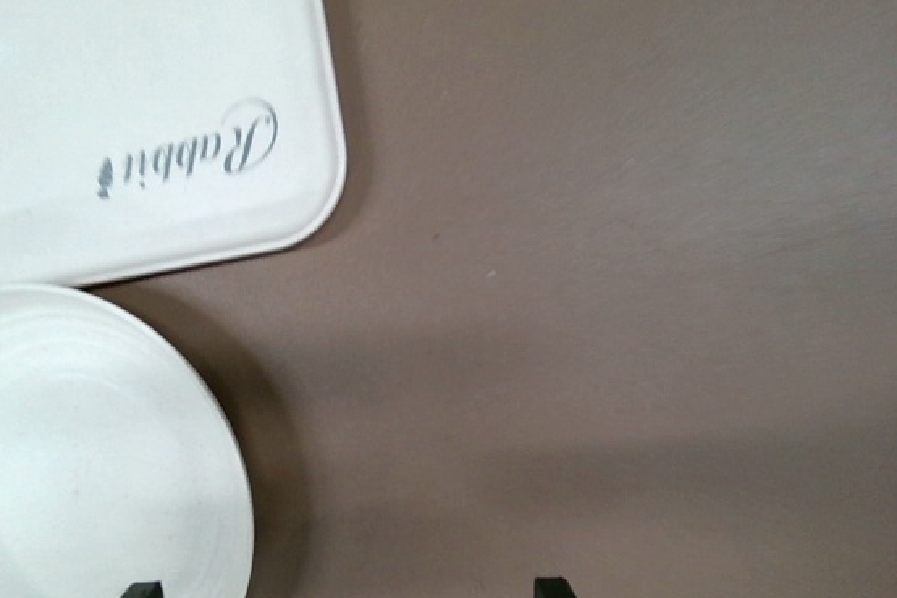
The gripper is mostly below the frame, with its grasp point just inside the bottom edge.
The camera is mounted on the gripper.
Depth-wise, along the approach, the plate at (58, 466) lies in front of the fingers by 132 millimetres.
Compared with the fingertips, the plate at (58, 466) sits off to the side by 145 millimetres to the left.
